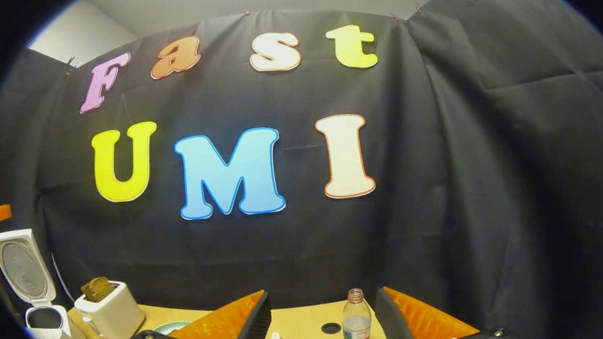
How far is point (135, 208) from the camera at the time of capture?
27.31 inches

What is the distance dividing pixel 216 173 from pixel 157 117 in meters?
0.36

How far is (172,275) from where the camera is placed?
2.234 feet

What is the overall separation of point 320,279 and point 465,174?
65.8 cm

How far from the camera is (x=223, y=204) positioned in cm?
73.8

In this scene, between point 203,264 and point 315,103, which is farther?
point 315,103

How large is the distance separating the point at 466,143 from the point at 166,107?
3.584 ft

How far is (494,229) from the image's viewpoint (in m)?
0.51

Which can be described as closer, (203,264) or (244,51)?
(203,264)

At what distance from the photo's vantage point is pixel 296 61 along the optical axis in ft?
2.80

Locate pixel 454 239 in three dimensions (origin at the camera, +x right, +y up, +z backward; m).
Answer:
(0.520, -0.258, -0.633)

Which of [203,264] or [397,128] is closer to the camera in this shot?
[203,264]

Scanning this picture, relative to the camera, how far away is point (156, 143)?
0.73 m

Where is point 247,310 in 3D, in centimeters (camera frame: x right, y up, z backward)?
(-3.3, -8.9, -10.7)

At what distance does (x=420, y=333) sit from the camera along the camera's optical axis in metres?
0.07

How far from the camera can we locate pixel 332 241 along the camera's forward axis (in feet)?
2.50

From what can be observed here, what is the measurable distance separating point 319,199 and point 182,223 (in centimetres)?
48.6

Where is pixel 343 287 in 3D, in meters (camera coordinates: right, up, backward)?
(0.151, -0.489, -0.744)

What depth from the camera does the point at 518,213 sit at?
0.46 m

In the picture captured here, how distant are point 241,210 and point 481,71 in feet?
3.40

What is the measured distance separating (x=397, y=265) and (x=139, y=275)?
1.01 m
